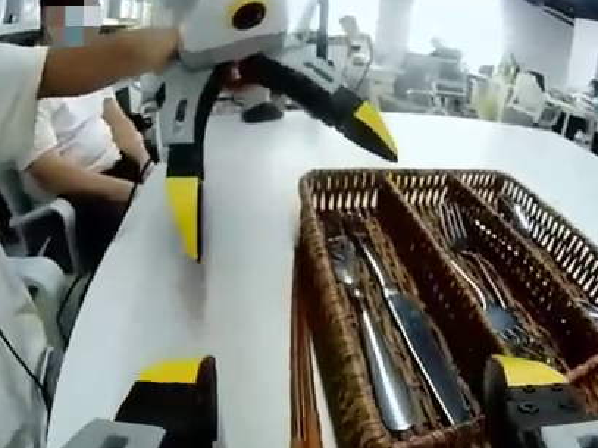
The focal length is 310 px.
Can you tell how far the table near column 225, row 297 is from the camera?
around 0.233 m
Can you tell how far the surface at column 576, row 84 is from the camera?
around 2.839 m
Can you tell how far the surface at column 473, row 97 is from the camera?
around 3.045 m
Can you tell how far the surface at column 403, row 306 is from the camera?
around 0.210 m
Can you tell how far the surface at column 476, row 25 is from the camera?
around 3.033 m
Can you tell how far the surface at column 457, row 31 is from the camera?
around 3.090 m
